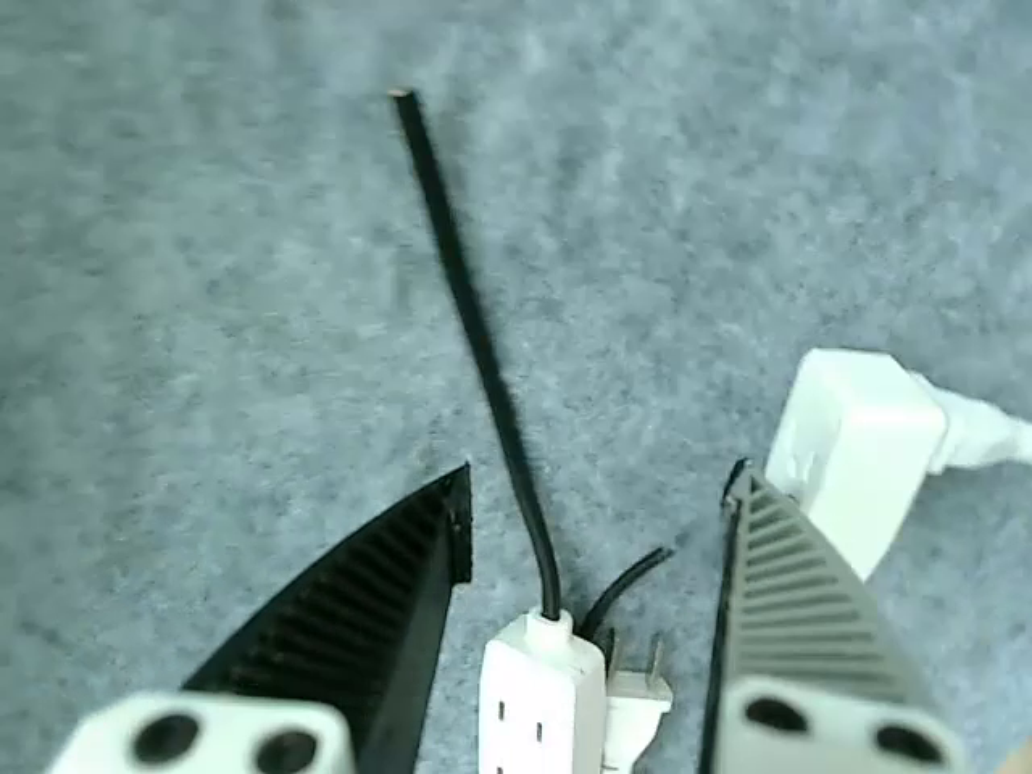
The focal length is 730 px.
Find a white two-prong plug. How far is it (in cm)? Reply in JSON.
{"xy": [639, 697], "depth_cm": 19.8}
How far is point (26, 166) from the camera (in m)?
0.147
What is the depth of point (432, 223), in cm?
14.7
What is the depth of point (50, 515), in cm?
18.0
